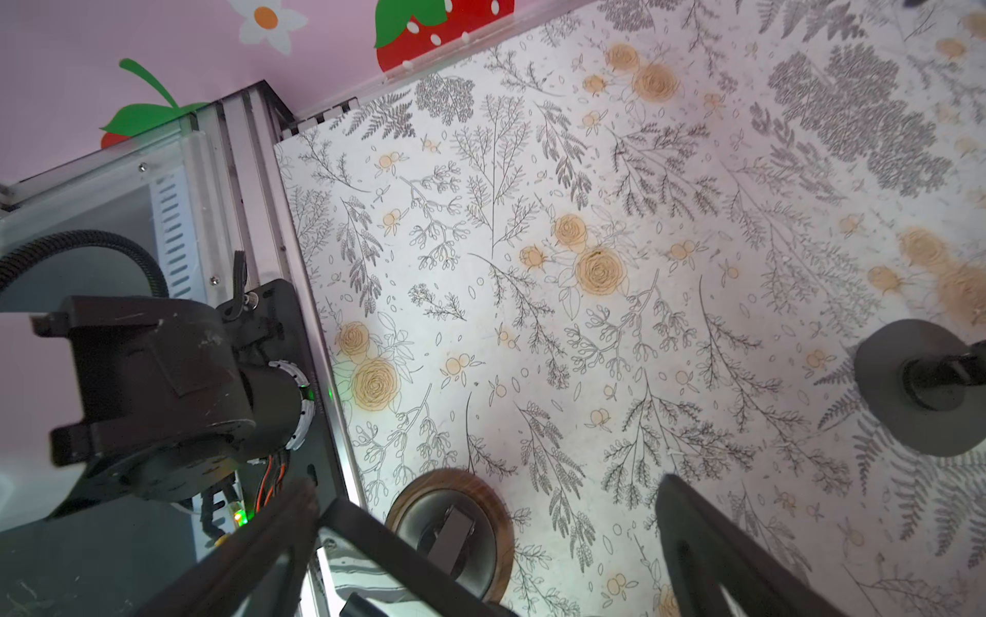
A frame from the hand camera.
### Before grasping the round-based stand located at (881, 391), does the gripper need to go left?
no

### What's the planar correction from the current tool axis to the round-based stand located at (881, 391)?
27.8 cm to the right, then 7.3 cm down

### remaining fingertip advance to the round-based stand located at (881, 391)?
13.2 cm

